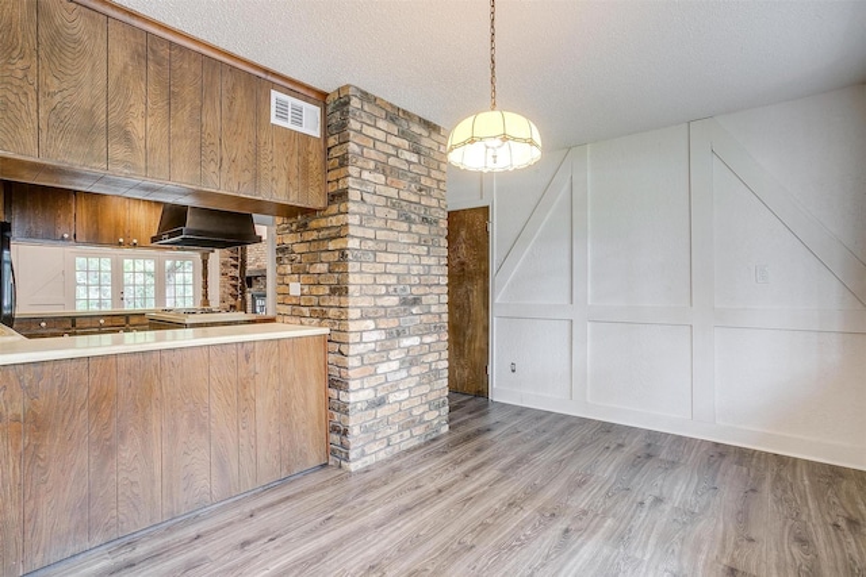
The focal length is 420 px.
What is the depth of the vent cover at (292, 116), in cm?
268.8
